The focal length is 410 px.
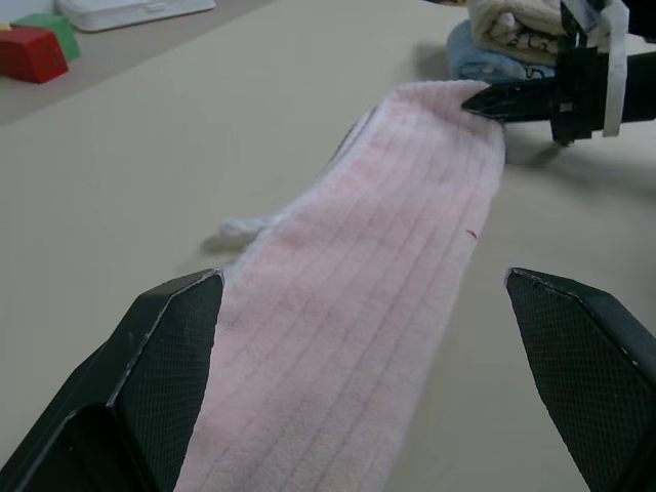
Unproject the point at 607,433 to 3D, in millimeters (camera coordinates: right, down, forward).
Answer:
(45, 30, 65)

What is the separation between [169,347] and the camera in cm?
7.0

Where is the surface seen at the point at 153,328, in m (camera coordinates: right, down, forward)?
(-0.029, 0.013, 0.066)

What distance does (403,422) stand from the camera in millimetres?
168

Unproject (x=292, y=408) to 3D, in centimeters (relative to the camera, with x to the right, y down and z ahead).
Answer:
(-1.5, 6.8, 17.0)

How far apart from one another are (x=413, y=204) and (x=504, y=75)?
25.4 centimetres

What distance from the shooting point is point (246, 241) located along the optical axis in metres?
0.240

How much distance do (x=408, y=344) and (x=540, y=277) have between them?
0.376 feet

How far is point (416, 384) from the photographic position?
0.180 m

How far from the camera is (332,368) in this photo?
7.23 inches

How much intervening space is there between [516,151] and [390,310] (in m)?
0.215

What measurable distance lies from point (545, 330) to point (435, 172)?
0.229m

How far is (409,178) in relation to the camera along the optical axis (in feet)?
0.949

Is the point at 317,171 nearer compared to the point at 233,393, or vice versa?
the point at 233,393

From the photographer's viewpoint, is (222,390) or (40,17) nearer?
(222,390)

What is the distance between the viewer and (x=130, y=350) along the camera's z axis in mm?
61

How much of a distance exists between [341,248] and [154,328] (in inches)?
6.89

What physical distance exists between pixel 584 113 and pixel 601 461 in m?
0.310

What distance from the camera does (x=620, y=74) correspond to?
279 mm

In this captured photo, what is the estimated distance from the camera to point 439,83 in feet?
1.217

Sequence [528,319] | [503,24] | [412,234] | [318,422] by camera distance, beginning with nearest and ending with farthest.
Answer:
[528,319] → [318,422] → [412,234] → [503,24]

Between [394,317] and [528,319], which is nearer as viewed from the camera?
[528,319]

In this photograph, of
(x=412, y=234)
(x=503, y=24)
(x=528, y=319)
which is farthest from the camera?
(x=503, y=24)
